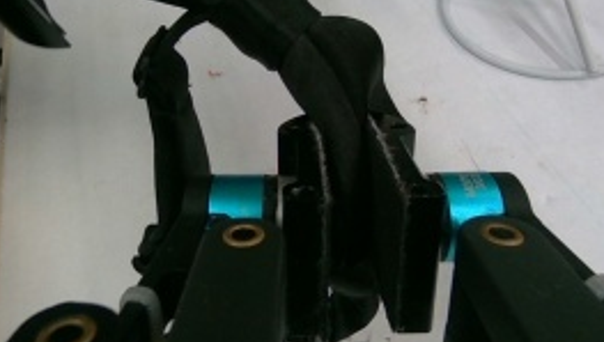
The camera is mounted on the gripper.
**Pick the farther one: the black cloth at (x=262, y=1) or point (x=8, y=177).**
My answer is point (x=8, y=177).

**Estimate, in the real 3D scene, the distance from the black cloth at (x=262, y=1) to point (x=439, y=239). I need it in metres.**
About 0.049 metres.

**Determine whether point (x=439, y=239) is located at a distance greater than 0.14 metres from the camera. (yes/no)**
No.

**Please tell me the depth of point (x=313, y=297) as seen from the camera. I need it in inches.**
It's about 3.2 inches away.

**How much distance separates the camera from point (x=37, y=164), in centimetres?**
About 31.3 centimetres.

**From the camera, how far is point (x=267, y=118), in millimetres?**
Its depth is about 307 millimetres.

